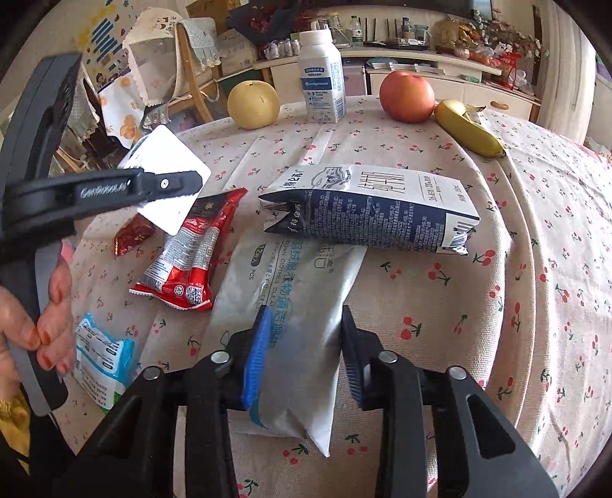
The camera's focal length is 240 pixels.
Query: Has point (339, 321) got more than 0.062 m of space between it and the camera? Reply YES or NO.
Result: YES
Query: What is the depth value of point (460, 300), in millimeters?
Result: 116 mm
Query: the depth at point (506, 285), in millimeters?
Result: 111 mm
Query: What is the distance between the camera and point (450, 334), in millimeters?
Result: 111 mm
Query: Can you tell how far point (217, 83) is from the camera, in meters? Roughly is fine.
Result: 1.18 m
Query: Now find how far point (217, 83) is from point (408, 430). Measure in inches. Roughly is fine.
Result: 69 in
